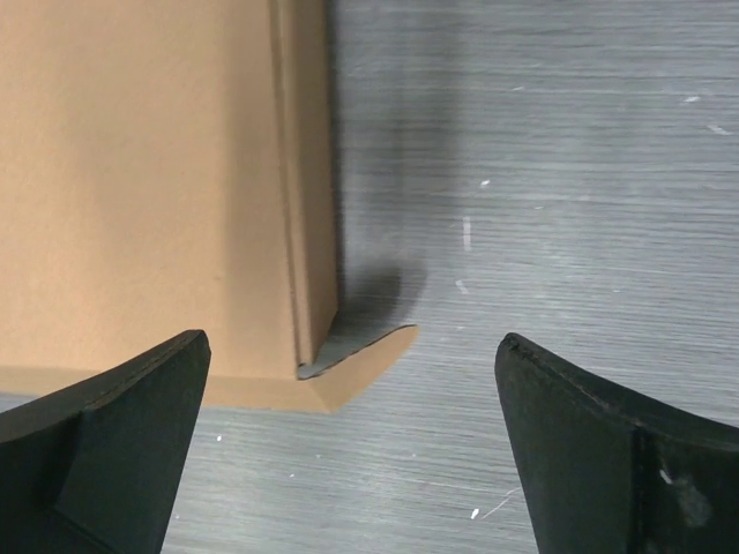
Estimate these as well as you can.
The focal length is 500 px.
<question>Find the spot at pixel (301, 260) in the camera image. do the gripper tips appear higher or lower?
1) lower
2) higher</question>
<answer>1</answer>
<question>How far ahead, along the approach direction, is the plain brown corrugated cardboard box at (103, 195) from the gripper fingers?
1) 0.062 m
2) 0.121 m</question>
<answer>1</answer>
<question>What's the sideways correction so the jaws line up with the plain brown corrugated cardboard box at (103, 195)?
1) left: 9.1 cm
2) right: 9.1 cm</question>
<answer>1</answer>
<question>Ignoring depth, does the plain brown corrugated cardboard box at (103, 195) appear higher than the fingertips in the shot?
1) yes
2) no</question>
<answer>1</answer>
